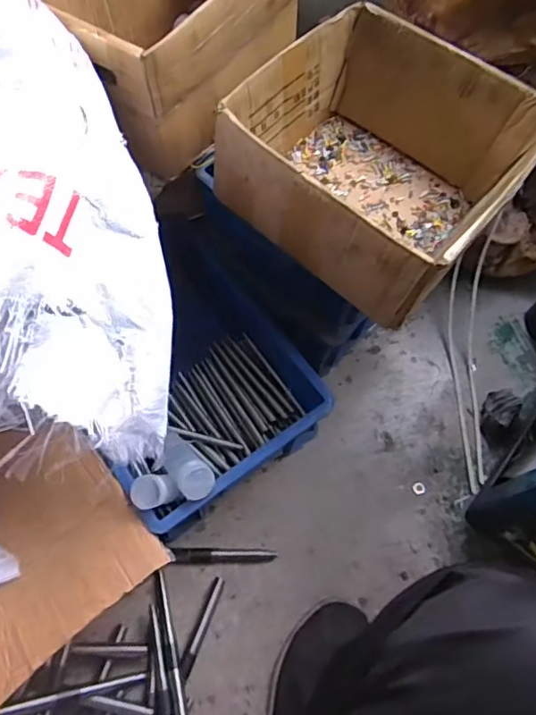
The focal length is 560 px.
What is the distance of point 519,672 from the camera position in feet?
1.140

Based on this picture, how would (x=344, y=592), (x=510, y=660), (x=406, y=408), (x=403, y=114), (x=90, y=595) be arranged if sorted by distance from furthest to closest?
(x=406, y=408)
(x=344, y=592)
(x=403, y=114)
(x=90, y=595)
(x=510, y=660)

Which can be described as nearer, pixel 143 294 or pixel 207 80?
pixel 143 294

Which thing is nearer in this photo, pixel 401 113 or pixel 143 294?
pixel 143 294

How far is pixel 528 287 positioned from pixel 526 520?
39.9cm

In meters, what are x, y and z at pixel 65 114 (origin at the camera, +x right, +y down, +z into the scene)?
(-0.207, -0.248, 0.535)

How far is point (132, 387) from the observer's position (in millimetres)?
576

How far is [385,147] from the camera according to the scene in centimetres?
77.2

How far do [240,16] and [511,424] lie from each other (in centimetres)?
71.2

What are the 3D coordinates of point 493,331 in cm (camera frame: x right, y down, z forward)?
(40.0, -5.2, 103.1)

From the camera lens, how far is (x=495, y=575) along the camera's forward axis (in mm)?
401

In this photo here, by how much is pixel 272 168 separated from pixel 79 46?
0.252 meters

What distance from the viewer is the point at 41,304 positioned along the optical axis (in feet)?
1.699

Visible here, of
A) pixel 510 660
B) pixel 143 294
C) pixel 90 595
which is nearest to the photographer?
pixel 510 660

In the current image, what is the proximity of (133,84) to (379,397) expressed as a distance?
0.615 metres

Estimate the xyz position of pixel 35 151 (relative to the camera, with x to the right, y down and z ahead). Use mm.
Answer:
(-227, -201, 512)

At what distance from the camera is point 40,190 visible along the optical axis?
494mm

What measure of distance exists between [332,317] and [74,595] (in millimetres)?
482

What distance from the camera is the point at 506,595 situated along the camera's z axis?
1.282 feet

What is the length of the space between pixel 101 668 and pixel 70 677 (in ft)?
0.158

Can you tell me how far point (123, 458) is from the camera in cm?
59.0

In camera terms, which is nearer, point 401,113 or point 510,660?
point 510,660

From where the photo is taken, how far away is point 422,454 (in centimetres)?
92.3
